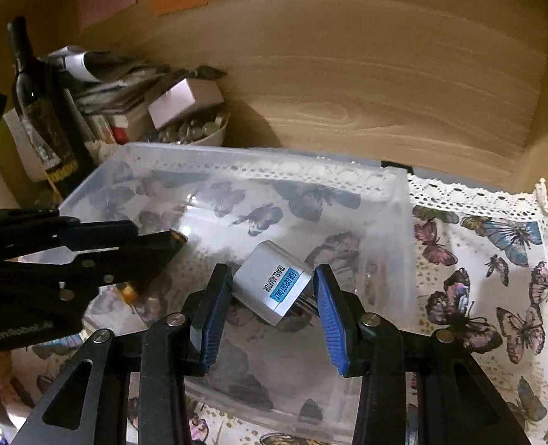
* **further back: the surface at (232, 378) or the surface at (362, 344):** the surface at (232, 378)
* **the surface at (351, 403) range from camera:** 12.3 cm
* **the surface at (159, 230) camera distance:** 23.2 cm
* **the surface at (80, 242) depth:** 13.0 cm
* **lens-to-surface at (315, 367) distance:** 14.3 cm
